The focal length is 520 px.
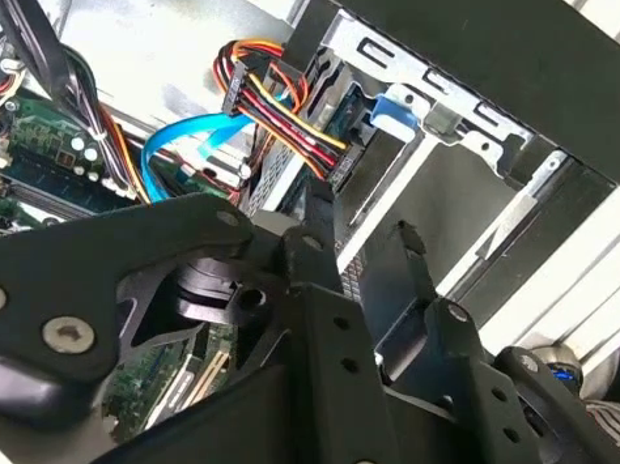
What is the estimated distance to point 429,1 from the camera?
156mm

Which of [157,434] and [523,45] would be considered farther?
[523,45]

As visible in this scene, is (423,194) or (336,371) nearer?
(336,371)

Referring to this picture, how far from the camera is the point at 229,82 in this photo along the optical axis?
19.7cm

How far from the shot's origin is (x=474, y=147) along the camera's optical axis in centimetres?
19.8

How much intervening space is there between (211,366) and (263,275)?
0.34m

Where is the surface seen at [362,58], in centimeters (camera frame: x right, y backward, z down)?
(1.7, -16.9, -5.6)

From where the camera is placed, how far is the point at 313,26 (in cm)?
16.3

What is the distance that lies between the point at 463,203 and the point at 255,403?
0.21 metres

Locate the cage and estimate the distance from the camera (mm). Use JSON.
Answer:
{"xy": [454, 130], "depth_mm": 199}

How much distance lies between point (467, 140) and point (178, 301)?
0.14 m

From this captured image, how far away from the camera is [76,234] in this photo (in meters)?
0.09

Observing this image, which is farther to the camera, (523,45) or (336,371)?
(523,45)

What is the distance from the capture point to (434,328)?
0.11m

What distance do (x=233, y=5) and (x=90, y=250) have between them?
0.893 feet

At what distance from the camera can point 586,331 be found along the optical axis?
1.526 feet

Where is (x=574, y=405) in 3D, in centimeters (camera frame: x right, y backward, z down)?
(5.6, -10.6, 3.7)

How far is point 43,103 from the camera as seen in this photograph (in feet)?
1.08
